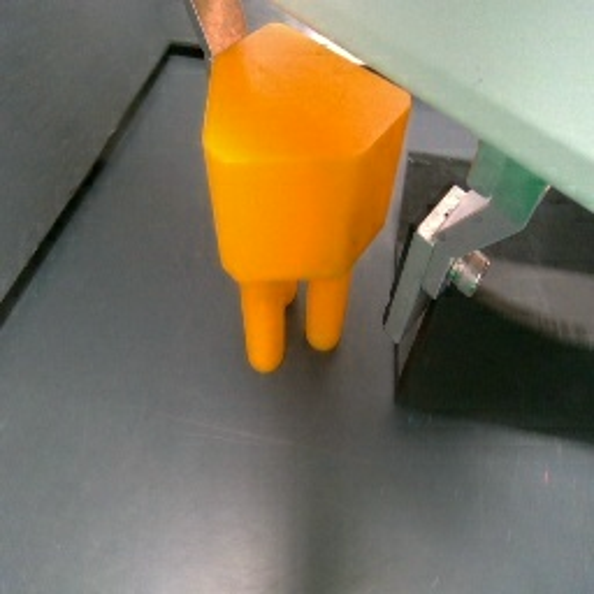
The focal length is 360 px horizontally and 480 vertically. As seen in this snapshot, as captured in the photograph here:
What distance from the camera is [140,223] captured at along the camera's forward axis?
0.23m

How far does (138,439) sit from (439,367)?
0.14 m

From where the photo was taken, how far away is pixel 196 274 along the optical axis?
0.690 feet

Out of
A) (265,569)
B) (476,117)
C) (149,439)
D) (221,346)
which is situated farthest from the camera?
(221,346)

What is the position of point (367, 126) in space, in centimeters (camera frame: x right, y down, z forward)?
(2.3, -3.9, 10.9)

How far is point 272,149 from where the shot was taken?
0.10m

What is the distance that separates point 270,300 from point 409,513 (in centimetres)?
9.0

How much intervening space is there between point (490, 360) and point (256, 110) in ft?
0.37

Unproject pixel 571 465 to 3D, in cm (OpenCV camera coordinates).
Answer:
(12.8, 5.6, 16.3)

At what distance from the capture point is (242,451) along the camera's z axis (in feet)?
0.54

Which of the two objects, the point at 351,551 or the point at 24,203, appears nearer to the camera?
the point at 351,551

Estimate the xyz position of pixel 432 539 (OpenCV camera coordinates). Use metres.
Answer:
(0.059, 0.074, 0.148)

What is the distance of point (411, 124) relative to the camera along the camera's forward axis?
285mm

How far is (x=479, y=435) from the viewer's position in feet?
0.56

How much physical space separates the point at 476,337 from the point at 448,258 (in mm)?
40

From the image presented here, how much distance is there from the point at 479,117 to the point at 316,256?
6.8 cm

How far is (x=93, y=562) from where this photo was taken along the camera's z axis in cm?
14.2

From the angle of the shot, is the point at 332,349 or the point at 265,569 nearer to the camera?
the point at 265,569

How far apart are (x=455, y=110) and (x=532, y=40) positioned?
0.01 metres

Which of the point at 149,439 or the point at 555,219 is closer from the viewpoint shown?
the point at 149,439

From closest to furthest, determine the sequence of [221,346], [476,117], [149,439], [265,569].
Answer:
[476,117] → [265,569] → [149,439] → [221,346]

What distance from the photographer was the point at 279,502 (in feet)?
0.51

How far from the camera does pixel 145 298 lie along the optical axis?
0.20m
